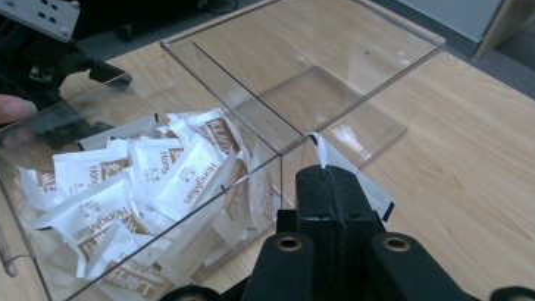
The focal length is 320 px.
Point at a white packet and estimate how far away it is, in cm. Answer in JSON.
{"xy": [85, 168], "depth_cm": 23.9}
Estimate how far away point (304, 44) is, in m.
0.390
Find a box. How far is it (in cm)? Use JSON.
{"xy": [299, 65], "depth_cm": 41.0}
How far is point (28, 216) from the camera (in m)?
0.196
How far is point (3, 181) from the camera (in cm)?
20.0
